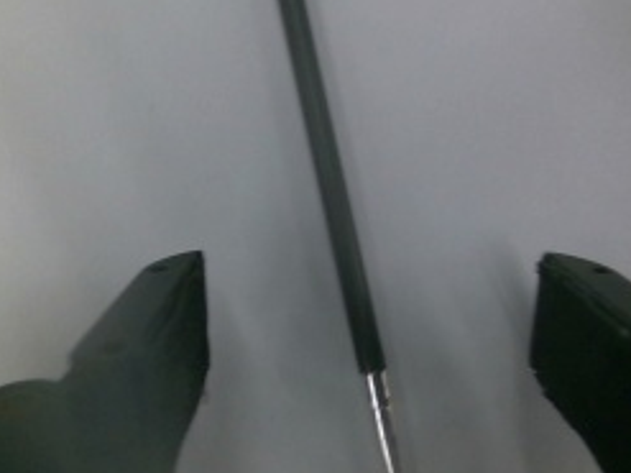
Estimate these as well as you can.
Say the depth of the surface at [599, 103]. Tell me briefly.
It's about 11.6 cm away.
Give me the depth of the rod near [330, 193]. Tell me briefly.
Roughly 11.8 cm.
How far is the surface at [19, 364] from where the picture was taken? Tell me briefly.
Looks like 12.7 cm.
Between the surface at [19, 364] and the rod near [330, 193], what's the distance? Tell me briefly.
I get 8.1 cm.
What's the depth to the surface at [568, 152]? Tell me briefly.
The depth is 11.7 cm.
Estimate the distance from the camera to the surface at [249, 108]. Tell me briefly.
Somewhere near 12.3 cm.
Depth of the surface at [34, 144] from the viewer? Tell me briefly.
Roughly 12.8 cm.
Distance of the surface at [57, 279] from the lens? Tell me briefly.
About 12.6 cm from the camera.
